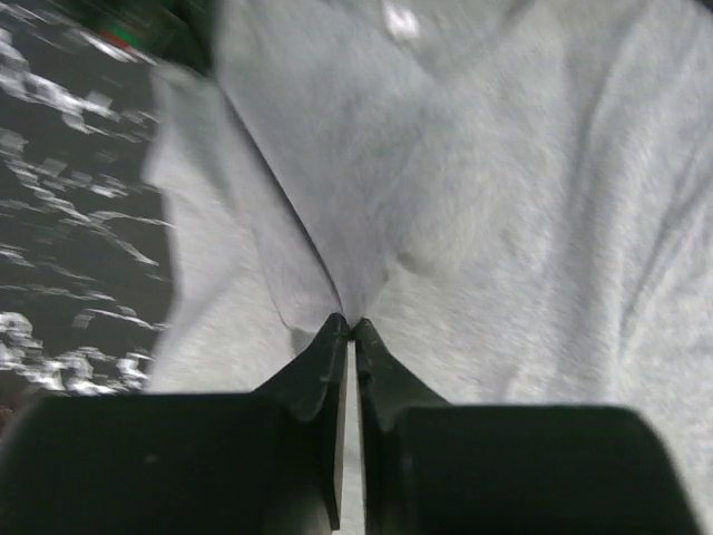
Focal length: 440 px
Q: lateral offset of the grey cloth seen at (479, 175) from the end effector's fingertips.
3 inches to the right

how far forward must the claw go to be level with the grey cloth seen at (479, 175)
4 inches

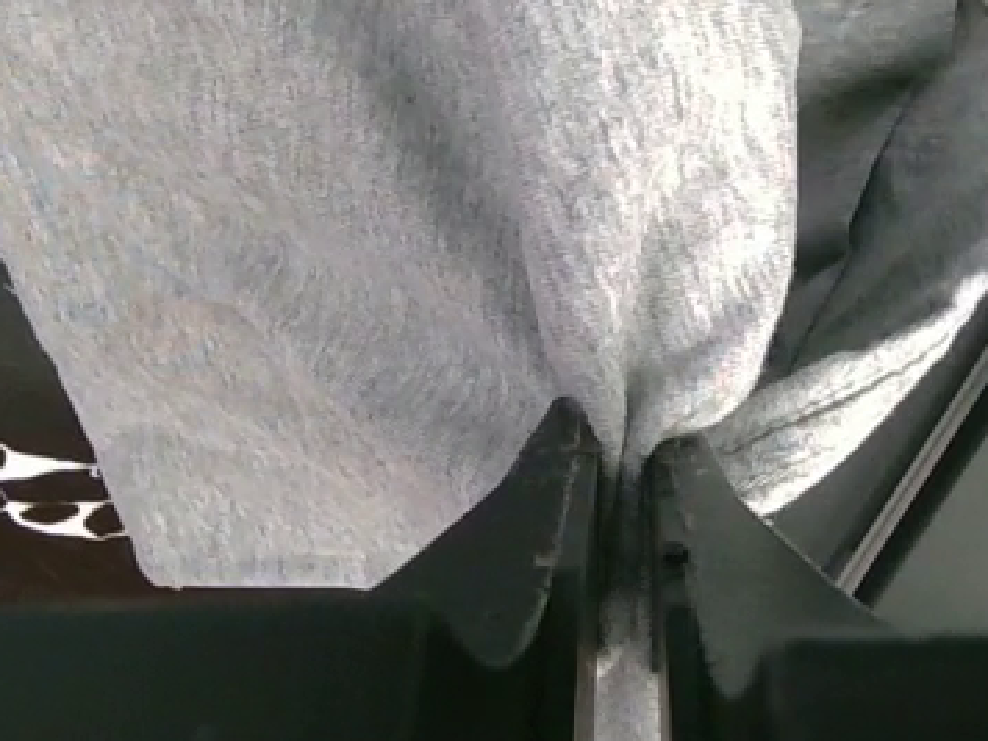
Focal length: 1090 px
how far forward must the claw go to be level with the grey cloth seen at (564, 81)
1 inch

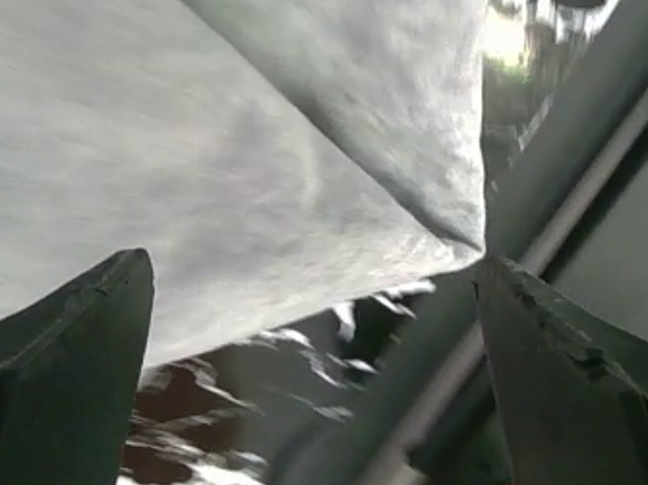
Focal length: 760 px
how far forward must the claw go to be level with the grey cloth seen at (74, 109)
3 inches

